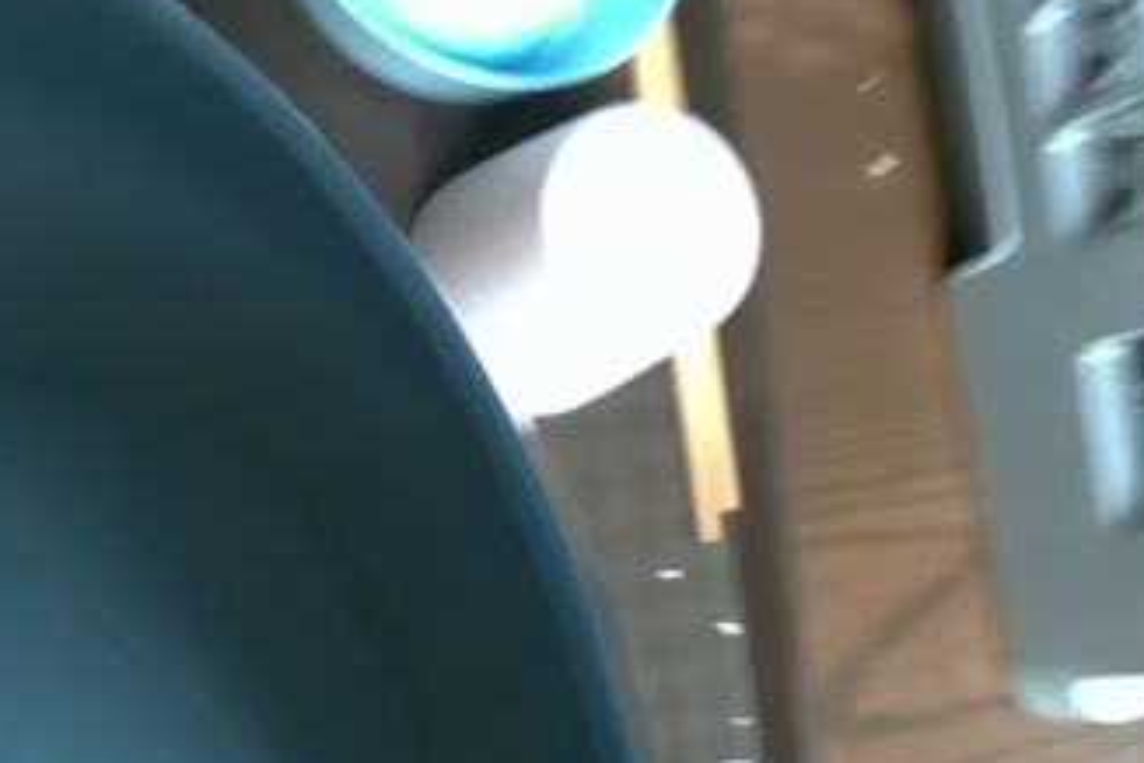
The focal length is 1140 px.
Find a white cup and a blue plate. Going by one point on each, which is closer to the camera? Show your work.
White cup: at (589, 236), depth ≈ 26.3 cm
Blue plate: at (68, 743), depth ≈ 13.8 cm
Comparison: 13.8 < 26.3
Answer: blue plate
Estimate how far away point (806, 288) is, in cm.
39.1
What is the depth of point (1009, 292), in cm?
39.3
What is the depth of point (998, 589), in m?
0.420
